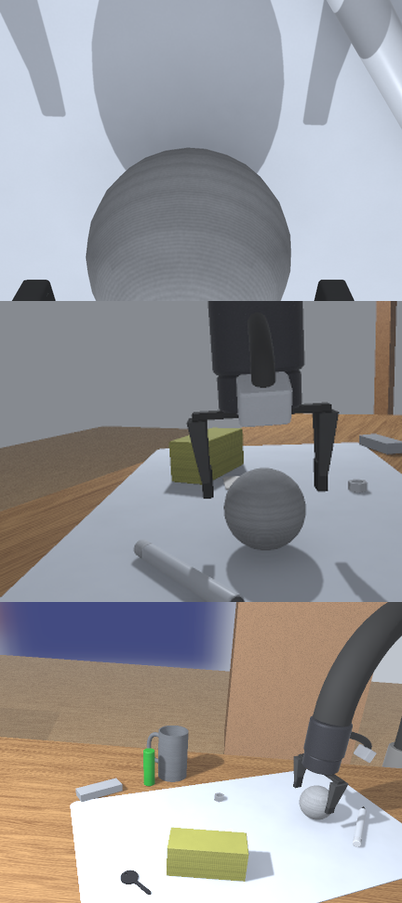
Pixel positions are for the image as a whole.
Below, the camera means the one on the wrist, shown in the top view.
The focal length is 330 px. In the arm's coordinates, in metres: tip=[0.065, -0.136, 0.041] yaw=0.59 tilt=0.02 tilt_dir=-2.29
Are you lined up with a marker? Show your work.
Marker: at (375, 44)
Where the gripper would land: (190, 216)
Error right in the image ~ 0.057 m
Error up in the image ~ 0.075 m
Image right, in the arm's axes = (cos(yaw), sin(yaw)) = (cos(0.59), sin(0.59)) = (0.831, 0.556)
Image up, in the arm's axes = (-sin(yaw), cos(yaw)) = (-0.556, 0.831)
Move = error right * image right + error up * image up = 0.057 * (0.831, 0.556) + 0.075 * (-0.556, 0.831) = (0.006, 0.094) m
Goal = tip + move = (0.065, -0.136) + (0.006, 0.094) = (0.071, -0.042) m
Length of the move = sqrt(0.006**2 + 0.094**2) = 0.094 m
Lined up (within 0.02 m)? 0.094 >= 0.02, so no
